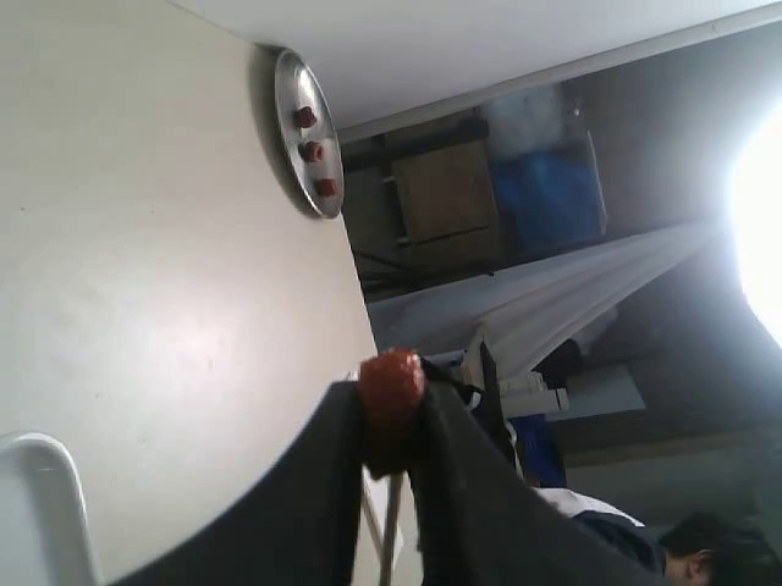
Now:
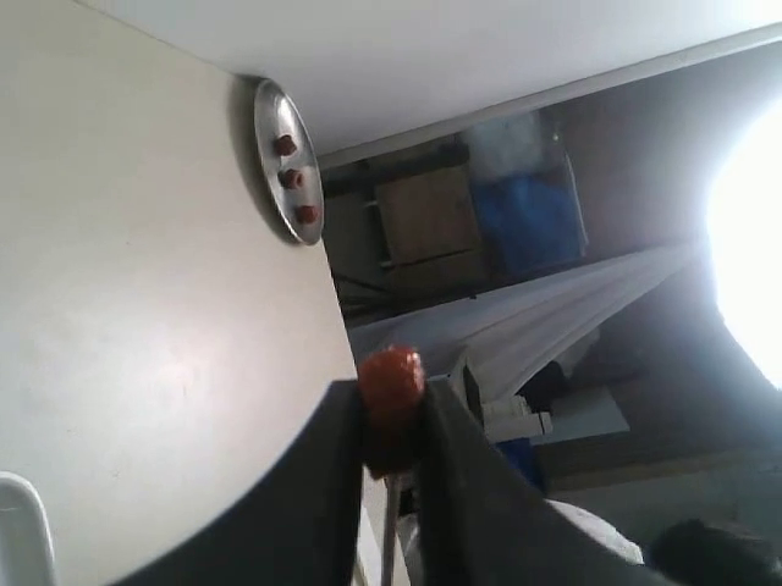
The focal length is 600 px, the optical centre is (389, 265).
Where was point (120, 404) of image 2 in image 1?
[146, 372]
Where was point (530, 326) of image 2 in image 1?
[548, 304]
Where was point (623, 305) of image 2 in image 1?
[643, 284]
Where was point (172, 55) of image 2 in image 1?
[193, 25]
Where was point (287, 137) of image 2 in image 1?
[307, 109]
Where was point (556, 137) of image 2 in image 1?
[577, 112]
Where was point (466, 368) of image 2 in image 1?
[483, 344]
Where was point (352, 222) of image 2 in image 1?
[369, 198]
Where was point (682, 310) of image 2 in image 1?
[702, 289]
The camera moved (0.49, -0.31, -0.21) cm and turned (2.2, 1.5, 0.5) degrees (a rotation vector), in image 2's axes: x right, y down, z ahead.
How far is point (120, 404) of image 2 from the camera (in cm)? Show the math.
Same point in image 1: (146, 372)
Lens distortion: small
Corrected for the turn = (146, 372) rotated by (-2.2, -1.5, -0.5) degrees = (127, 400)
Shift in x = 127 - 120 = 7 px, too small to triangulate
Depth ≈ 36.8 cm
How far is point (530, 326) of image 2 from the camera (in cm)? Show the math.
Same point in image 1: (548, 304)
Lens distortion: small
Corrected for the turn = (548, 304) rotated by (-2.2, -1.5, -0.5) degrees = (532, 326)
Shift in x = 532 - 530 = 2 px, too small to triangulate
Depth ≈ 219.9 cm
